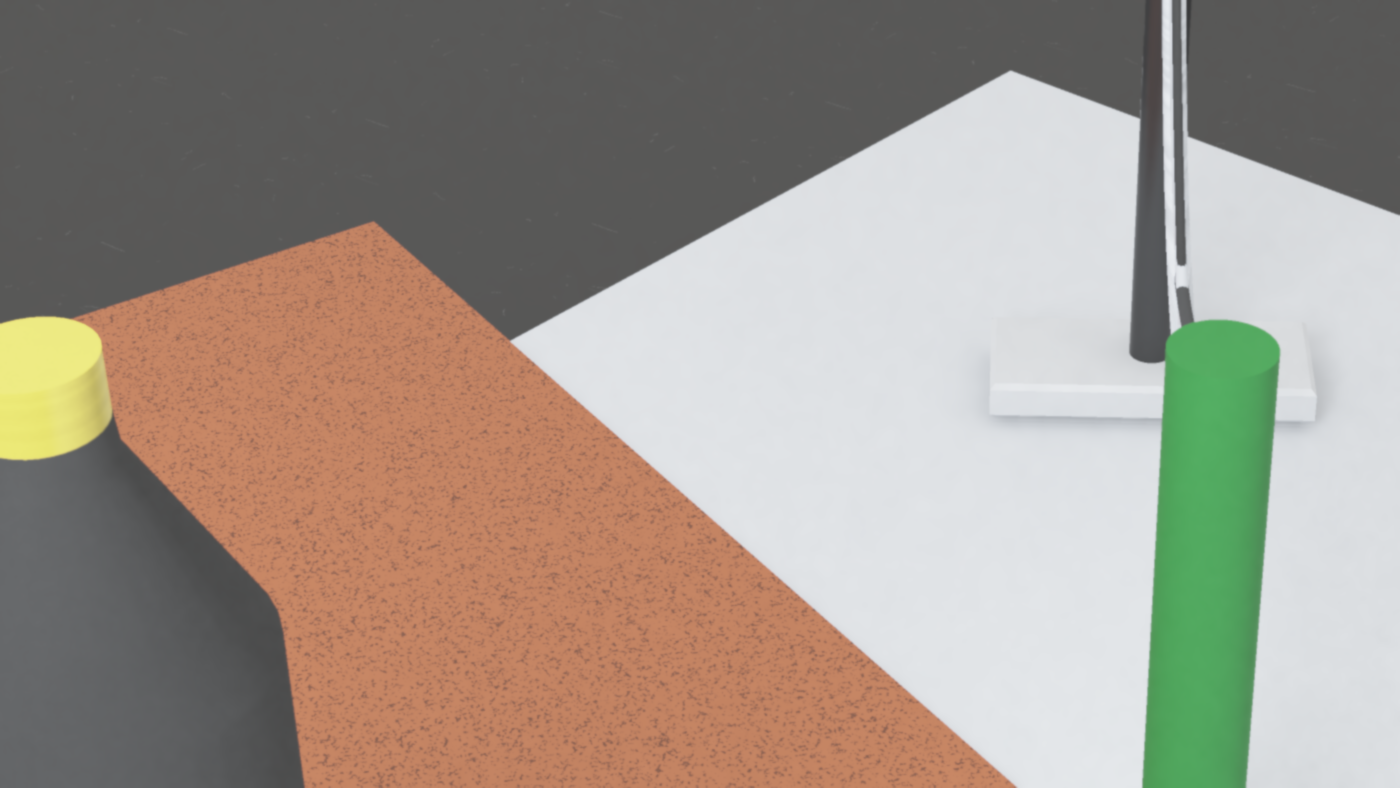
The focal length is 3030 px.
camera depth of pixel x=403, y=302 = 124.9 cm
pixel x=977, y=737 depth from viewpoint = 100.1 cm
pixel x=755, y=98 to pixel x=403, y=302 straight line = 151.1 cm
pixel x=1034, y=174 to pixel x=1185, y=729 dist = 51.3 cm
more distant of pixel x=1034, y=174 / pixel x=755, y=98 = pixel x=755, y=98
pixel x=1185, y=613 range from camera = 82.8 cm
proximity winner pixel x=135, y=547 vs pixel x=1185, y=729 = pixel x=135, y=547
